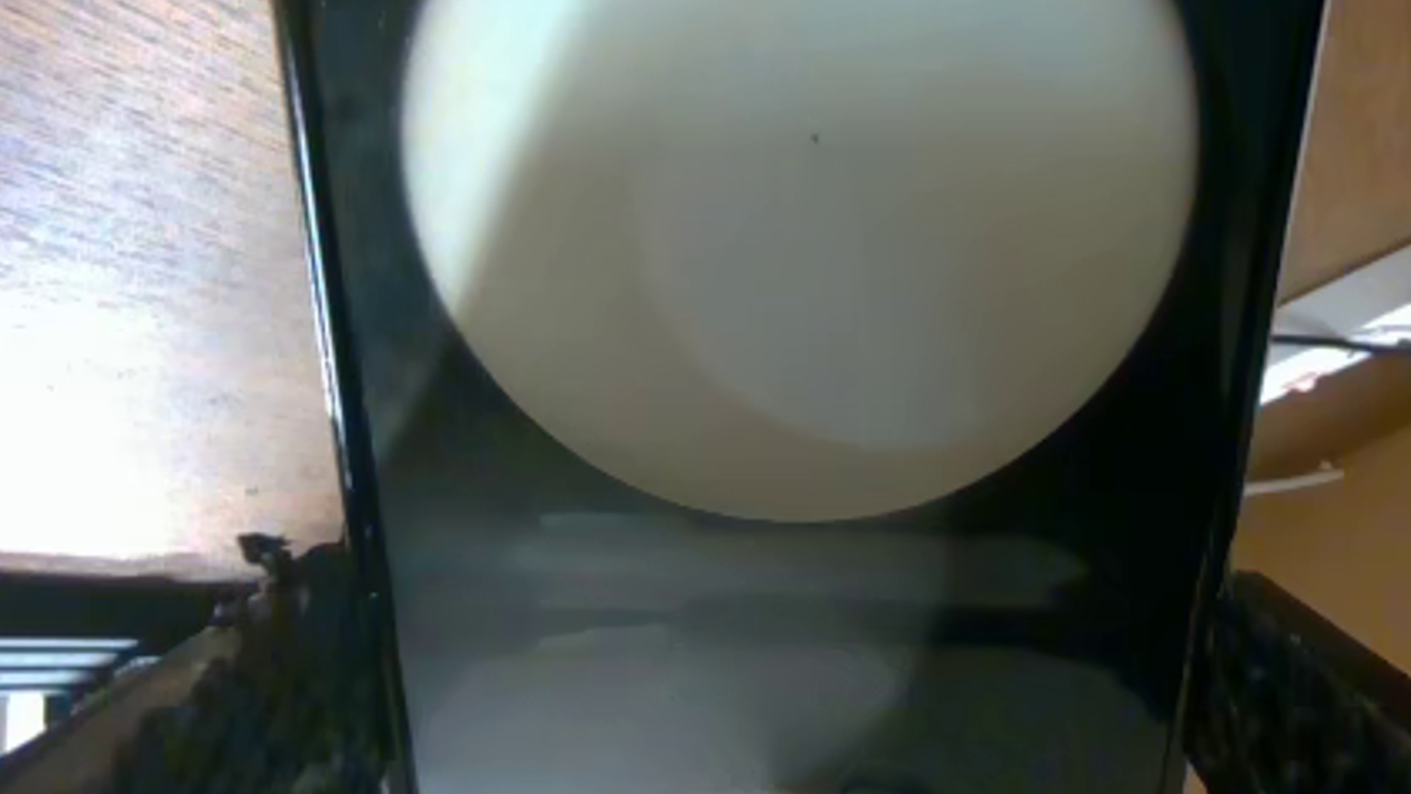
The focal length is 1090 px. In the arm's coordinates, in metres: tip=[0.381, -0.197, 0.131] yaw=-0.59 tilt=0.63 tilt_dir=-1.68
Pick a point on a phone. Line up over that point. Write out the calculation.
Phone: pixel (909, 668)
Going straight down, the gripper lands at: (798, 624)
Gap right in the picture ≈ 0.008 m
Gap up in the picture ≈ 0.002 m
Picture right, in the arm's axes = (cos(yaw), sin(yaw)) = (cos(-0.59), sin(-0.59)) = (0.831, -0.556)
Picture up, in the arm's axes = (-sin(yaw), cos(yaw)) = (0.556, 0.831)
Move = gap right * picture right + gap up * picture up = 0.008 * (0.831, -0.556) + 0.002 * (0.556, 0.831) = (0.008, -0.003) m
Target = tip + move = (0.381, -0.197) + (0.008, -0.003) = (0.389, -0.200) m
Length of the move = sqrt(0.008^2 + (-0.003)^2) = 0.009 m
Lined up before moving (within 0.02 m)? 0.009 < 0.02, so yes
